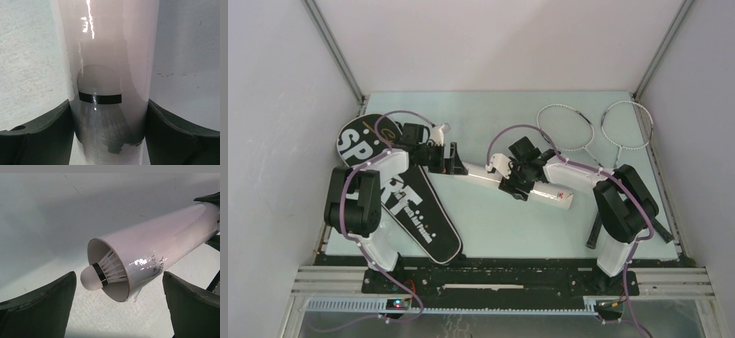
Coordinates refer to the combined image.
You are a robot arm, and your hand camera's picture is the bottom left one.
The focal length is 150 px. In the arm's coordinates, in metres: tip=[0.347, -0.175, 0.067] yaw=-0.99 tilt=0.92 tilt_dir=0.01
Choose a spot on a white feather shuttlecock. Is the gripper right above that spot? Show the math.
White feather shuttlecock: pixel (94, 277)
Going straight down, the gripper lands at: (119, 274)
Error right in the image ≈ -0.026 m
Error up in the image ≈ 0.002 m
Image right, in the arm's axes = (cos(yaw), sin(yaw)) = (cos(-0.99), sin(-0.99)) = (0.549, -0.836)
Image up, in the arm's axes = (-sin(yaw), cos(yaw)) = (0.836, 0.549)
Move = error right × image right + error up × image up = -0.026 × (0.549, -0.836) + 0.002 × (0.836, 0.549) = (-0.013, 0.023) m
Goal = tip + move = (0.347, -0.175) + (-0.013, 0.023) = (0.334, -0.152) m
Length of the move = √((-0.013)² + 0.023²) = 0.026 m
Lined up (within 0.02 m)? 0.026 ≥ 0.02, so no
